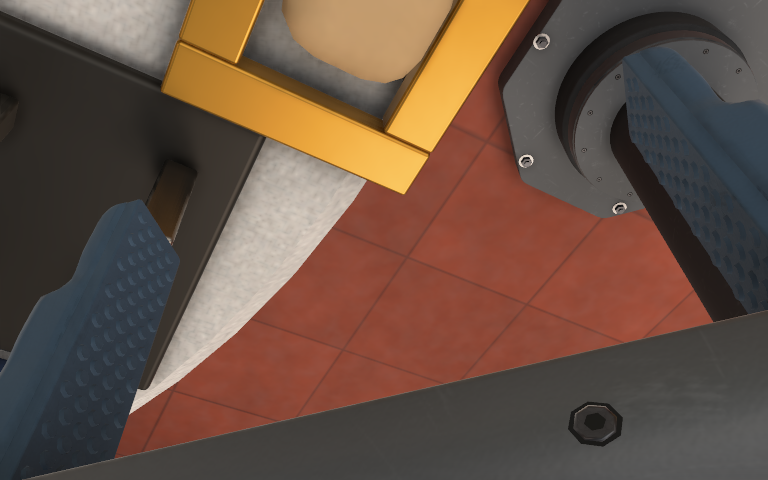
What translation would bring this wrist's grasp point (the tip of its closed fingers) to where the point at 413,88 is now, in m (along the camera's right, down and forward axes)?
(0.013, -0.048, 0.133)

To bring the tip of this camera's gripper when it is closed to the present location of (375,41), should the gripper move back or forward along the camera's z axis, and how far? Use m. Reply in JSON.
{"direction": "forward", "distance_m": 0.089}

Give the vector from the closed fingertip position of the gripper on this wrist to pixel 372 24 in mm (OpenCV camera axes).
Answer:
(-3, -60, 86)

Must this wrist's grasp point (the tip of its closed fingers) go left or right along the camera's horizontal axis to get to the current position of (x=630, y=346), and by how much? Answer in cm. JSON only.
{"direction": "right", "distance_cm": 2.5}

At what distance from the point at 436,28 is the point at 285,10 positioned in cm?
5.7

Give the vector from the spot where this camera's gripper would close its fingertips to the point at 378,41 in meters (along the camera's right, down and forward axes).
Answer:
(-0.001, -0.055, 0.089)

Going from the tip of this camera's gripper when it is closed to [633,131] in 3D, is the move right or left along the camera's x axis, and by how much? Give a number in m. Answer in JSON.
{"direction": "right", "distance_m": 0.055}

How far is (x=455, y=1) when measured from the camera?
10.59 inches

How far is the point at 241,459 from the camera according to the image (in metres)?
0.07

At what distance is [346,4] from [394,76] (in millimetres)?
35

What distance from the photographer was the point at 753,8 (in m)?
1.02

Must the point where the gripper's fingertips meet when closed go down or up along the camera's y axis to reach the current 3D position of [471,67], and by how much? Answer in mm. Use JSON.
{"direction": "up", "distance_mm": 56}

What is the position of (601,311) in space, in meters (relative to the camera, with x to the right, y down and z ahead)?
(0.477, 0.157, 1.468)

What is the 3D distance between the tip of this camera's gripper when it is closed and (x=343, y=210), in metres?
0.21

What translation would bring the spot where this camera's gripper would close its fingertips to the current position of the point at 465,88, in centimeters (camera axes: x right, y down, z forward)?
(3.6, -4.8, 13.4)

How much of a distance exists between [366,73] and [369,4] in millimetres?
28

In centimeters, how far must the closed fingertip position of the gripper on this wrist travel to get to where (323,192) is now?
18.4

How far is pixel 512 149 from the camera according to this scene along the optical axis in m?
1.21

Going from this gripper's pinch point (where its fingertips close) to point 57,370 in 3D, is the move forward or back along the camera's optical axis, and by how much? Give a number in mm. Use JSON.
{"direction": "back", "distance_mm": 39}

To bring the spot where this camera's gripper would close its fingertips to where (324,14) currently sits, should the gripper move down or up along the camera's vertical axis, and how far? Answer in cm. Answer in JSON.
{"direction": "up", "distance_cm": 6.3}
